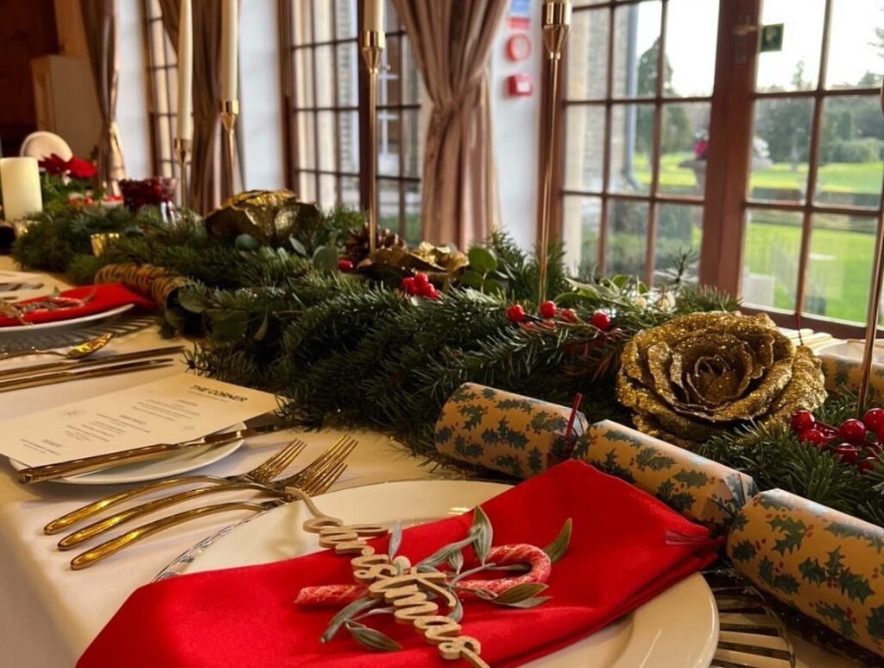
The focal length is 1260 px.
the gold knife at (133, 455)/the christmas cracker at (667, 473) closer to camera ... The christmas cracker
viewer distance to the gold fork at (198, 492) ... 33.5 in
the gold knife at (133, 455) longest visible dimension ... 7.4 in
est. length of the gold fork at (198, 492) ... 8.2 in
